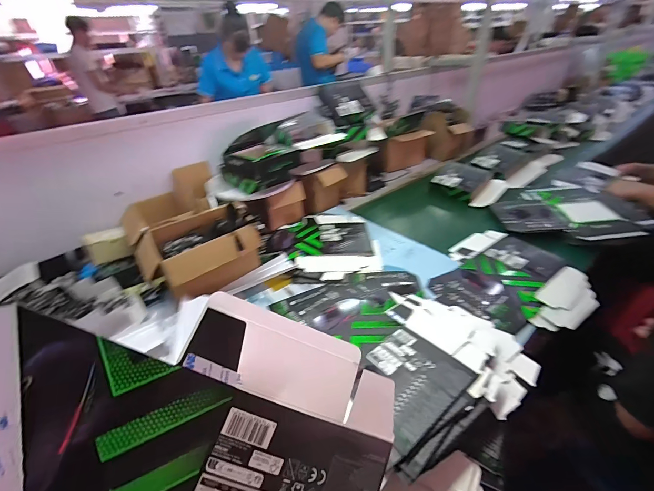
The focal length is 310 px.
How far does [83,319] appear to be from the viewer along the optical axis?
628mm

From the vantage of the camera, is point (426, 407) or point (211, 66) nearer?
point (426, 407)

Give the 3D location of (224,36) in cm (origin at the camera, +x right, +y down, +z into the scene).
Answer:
(-58.7, -120.4, 177.2)

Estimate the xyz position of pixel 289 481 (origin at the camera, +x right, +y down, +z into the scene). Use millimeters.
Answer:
(-31, 191, 250)

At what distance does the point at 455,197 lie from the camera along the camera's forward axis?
1.225m

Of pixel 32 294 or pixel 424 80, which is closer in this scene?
pixel 32 294

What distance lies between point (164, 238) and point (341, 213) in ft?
1.929

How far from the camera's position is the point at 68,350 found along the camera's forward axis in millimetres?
236

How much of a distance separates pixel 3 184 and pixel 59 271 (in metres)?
0.251

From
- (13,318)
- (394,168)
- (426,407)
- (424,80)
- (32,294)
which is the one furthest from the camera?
(424,80)

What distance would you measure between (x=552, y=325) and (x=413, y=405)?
1.434 feet

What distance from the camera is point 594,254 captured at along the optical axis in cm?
95.8

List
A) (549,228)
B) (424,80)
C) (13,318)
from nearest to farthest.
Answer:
(13,318), (549,228), (424,80)

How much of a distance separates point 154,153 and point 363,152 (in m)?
0.740

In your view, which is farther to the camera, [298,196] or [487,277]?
[298,196]

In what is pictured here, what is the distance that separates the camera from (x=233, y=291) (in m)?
0.796

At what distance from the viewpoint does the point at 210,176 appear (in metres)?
1.084

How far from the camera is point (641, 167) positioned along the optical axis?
4.180 ft

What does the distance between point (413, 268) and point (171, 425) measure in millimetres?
720

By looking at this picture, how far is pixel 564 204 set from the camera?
113.2cm

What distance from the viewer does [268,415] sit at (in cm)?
25.6

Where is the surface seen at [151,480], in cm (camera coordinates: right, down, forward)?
(-13.2, 17.6, 23.1)

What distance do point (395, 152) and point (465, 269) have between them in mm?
748
